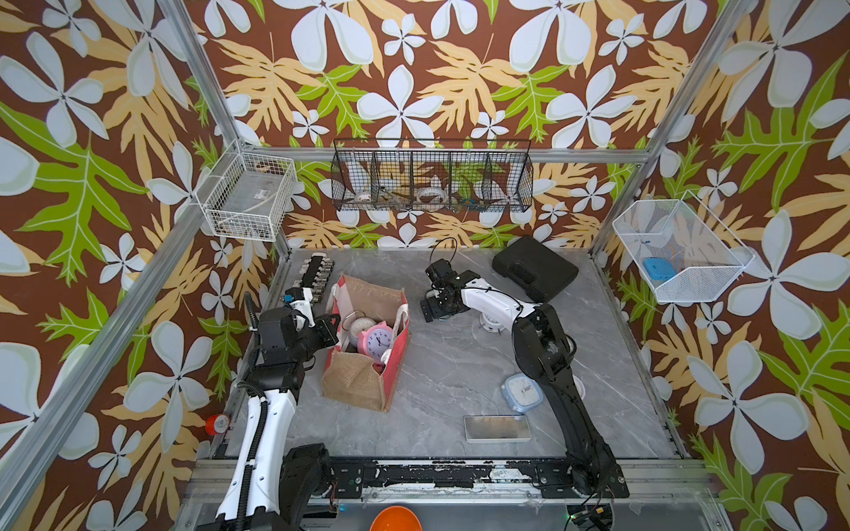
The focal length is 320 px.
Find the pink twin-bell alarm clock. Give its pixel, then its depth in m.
(372, 342), 0.846 m
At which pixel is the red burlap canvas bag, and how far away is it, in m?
(349, 376), 0.760 m
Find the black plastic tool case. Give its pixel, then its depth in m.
(550, 268), 1.117 m
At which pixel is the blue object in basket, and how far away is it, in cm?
(658, 268), 81.8 cm
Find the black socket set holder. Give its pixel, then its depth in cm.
(314, 274), 113.5 cm
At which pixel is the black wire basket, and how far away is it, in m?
(375, 175), 0.980 m
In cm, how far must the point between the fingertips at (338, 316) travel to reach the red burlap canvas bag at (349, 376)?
14.6
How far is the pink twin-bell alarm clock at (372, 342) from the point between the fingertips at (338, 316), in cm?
11.6
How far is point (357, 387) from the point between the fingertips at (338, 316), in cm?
17.6
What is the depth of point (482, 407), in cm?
86.8
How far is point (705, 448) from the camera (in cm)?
77.6
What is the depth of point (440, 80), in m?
0.807
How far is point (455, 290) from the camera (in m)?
0.772
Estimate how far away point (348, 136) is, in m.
0.914
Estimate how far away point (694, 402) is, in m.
0.806
